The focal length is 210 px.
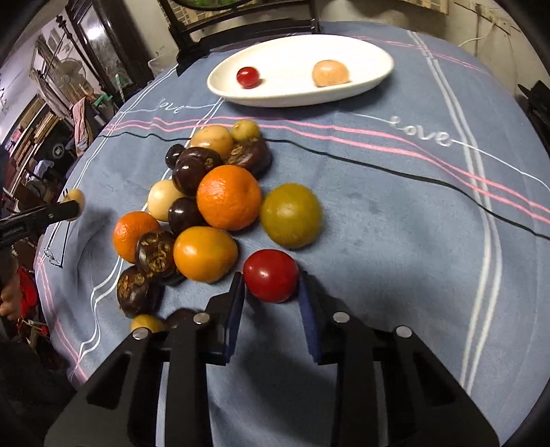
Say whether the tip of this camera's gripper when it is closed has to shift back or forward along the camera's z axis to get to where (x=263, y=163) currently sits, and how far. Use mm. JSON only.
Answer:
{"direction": "forward", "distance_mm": 36}

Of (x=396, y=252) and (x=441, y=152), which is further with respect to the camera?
(x=441, y=152)

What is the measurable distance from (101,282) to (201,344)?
0.189 meters

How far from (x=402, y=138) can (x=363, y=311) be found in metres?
0.151

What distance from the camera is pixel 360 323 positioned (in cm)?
7.0

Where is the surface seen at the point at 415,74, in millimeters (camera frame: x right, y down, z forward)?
(202, -212, 188)

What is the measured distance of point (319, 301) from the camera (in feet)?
0.288

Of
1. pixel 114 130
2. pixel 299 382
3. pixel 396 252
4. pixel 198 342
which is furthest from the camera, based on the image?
pixel 114 130

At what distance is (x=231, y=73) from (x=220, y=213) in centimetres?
26.9

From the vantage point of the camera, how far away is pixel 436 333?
0.086 m

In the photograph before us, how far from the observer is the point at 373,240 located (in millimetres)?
126

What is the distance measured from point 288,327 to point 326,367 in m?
0.034

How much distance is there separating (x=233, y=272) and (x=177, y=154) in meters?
0.140

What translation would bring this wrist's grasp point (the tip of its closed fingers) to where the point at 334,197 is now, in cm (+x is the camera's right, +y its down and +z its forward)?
(4.4, -5.6, 1.9)

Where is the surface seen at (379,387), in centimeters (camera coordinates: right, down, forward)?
(6.0, 9.2, 8.1)

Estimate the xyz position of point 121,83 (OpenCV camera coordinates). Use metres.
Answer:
(-1.192, -1.112, 1.054)

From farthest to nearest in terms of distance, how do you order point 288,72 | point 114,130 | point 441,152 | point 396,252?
point 114,130 → point 288,72 → point 441,152 → point 396,252

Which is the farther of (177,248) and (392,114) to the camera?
(392,114)

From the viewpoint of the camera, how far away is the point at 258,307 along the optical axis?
12.5 centimetres

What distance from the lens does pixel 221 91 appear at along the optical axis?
199 millimetres

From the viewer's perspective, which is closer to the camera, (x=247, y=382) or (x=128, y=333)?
(x=247, y=382)

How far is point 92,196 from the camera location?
0.807ft

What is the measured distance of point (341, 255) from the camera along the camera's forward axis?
0.128 metres

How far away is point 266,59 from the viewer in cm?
27.8

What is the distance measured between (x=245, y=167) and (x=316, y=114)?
0.102 metres

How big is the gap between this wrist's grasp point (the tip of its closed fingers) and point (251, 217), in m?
0.045

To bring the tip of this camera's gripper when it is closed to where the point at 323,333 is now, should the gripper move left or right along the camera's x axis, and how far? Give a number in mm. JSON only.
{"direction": "right", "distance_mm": 18}
